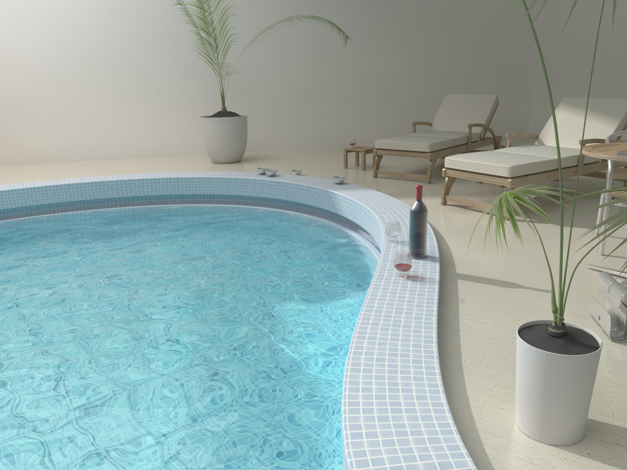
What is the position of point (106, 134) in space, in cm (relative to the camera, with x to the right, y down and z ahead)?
(-314, -152, 825)

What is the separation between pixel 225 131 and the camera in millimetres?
7389

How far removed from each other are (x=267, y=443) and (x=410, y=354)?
67 centimetres

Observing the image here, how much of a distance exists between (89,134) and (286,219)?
4302 millimetres

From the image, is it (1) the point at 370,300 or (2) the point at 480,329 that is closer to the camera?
(2) the point at 480,329

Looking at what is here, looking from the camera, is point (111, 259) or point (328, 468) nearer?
point (328, 468)

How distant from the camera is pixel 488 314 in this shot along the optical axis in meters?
2.64

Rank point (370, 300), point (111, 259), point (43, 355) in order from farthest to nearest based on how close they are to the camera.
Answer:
point (111, 259) > point (43, 355) > point (370, 300)

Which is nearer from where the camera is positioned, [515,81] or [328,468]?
[328,468]

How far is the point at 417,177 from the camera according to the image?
19.3 feet

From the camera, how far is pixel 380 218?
4.16 metres

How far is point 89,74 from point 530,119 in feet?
24.0

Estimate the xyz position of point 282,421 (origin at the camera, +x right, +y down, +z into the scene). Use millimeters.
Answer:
(-130, 785, 2286)

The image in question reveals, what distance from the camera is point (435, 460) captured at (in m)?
1.53

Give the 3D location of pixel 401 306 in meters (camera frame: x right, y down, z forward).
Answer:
(0.42, 0.34, 2.56)

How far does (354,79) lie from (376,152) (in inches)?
121

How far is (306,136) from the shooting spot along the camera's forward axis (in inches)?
349

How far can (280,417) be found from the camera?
2.31 meters

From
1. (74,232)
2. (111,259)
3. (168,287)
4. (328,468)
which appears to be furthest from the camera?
(74,232)

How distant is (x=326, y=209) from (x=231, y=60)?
394 cm

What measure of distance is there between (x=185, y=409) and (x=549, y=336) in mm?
1545

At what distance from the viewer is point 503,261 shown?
338cm

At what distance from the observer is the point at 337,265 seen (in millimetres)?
4145
